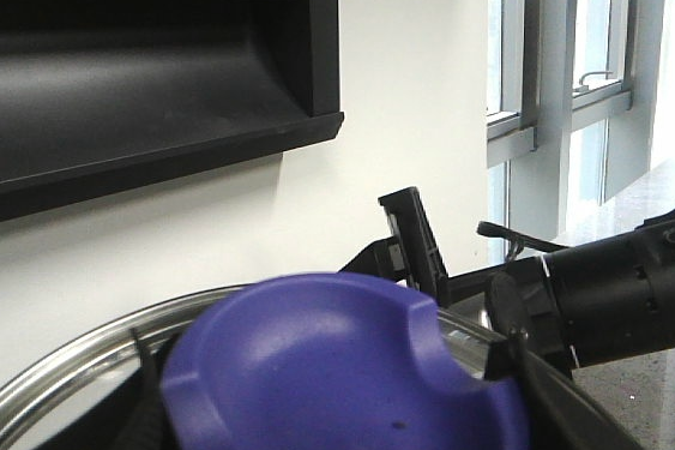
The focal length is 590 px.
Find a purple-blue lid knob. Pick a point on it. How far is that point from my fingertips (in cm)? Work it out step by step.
Where the fingertips would meet: at (343, 378), depth ≈ 11.6 cm
Purple-blue lid knob: at (319, 402), depth ≈ 9.5 cm
Forward = object depth - fingertip depth = 9.5 - 11.6 = -2.1 cm
Right of the fingertips ≈ -0.4 cm
Down from the fingertips ≈ -0.2 cm
Straight-line distance = sqrt(forward^2 + right^2 + down^2) = sqrt((-2.1)^2 + (-0.4)^2 + (-0.2)^2) = 2.1 cm
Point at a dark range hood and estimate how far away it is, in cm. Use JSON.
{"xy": [122, 69], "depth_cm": 40.2}
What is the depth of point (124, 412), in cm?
8.7
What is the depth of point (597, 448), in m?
0.081
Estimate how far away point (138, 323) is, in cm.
19.2
